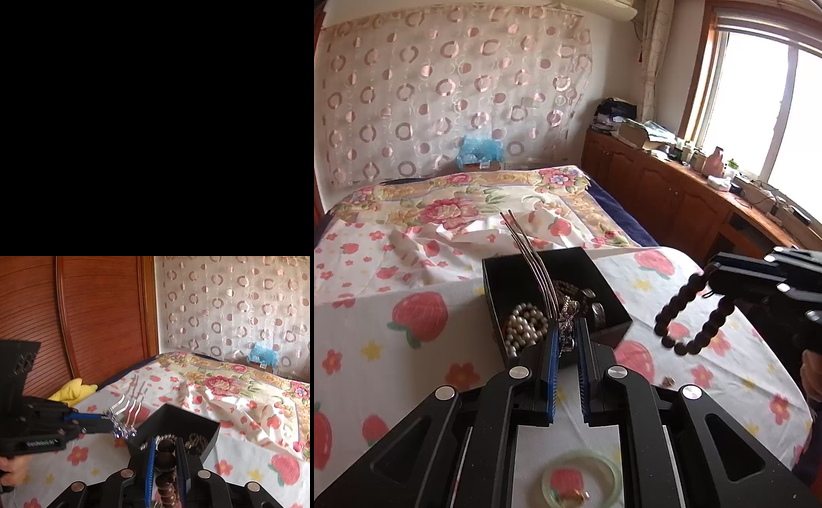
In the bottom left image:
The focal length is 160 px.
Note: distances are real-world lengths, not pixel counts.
line length the point at (180, 375) to the point at (179, 302):
133.9 centimetres
larger camera distance the point at (84, 375) or the silver hair comb at (124, 417):
The point at (84, 375)
estimated 3D distance, the point at (232, 342) to the silver hair comb at (124, 417):
186.7 centimetres
proximity winner the point at (140, 459) vs the point at (179, 302):
The point at (140, 459)
the point at (180, 375) camera range:
118.7 centimetres
measured depth of the point at (218, 274):
153.0 centimetres
the point at (164, 471) → the point at (140, 459) length:
2.4 centimetres
the point at (164, 471) camera distance:
9.9 centimetres
